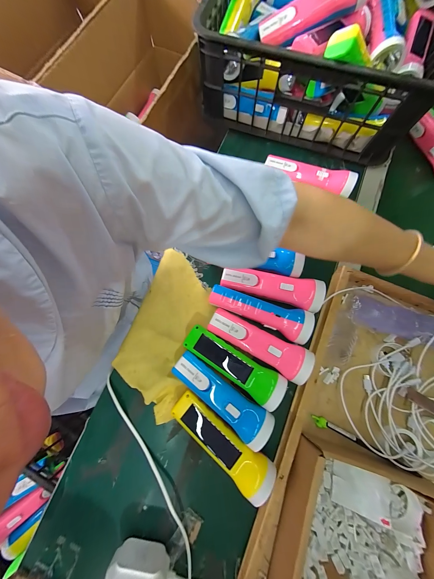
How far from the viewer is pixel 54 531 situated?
287mm

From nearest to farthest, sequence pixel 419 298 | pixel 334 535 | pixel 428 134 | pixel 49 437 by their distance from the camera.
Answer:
pixel 334 535, pixel 419 298, pixel 428 134, pixel 49 437

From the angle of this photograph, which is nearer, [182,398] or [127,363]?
[182,398]

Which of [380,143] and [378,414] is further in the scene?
[380,143]

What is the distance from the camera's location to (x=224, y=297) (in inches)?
12.28

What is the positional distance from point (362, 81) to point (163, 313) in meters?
0.465

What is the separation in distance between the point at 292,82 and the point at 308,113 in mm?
62

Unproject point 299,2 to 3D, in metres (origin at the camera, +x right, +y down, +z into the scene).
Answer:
(0.130, -0.454, 0.315)

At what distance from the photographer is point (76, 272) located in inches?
6.09

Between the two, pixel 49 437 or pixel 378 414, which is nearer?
pixel 378 414

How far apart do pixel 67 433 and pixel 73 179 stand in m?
0.651

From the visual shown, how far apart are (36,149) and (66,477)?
43.2cm

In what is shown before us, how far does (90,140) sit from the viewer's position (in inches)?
4.59

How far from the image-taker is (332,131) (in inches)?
14.81

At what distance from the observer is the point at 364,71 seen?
10.95 inches

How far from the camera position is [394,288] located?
33.9cm

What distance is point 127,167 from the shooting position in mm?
130

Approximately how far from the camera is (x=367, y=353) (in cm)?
33.0

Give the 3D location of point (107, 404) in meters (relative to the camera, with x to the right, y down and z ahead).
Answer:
(-0.176, 0.184, 0.320)

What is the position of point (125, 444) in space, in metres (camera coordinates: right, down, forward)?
(-0.142, 0.242, 0.309)

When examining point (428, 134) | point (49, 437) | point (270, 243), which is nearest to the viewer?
point (270, 243)

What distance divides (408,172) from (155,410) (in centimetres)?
70.1

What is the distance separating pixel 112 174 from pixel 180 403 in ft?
0.957
